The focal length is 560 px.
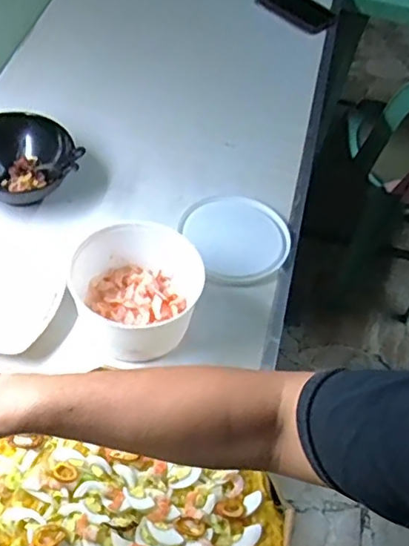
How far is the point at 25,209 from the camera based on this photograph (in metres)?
0.871

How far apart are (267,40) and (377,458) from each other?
111.4cm

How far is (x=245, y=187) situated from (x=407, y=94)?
1.556 feet

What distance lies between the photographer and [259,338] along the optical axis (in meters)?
0.756

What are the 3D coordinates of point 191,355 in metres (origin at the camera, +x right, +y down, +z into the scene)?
(-0.019, 0.117, 0.753)

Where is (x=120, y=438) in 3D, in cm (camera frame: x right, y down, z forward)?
(-6.2, 12.3, 39.5)

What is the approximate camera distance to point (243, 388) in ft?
1.255

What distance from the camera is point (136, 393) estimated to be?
0.394 metres

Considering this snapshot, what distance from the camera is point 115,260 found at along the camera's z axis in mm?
771

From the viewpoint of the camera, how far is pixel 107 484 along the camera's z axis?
0.564 m

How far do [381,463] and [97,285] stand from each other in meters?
0.531

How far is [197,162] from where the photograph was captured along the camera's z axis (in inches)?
38.02

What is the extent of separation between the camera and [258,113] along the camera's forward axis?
114.4 cm

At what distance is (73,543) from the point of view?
0.520 meters

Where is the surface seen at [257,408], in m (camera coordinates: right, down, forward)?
(0.036, 0.095, 0.376)
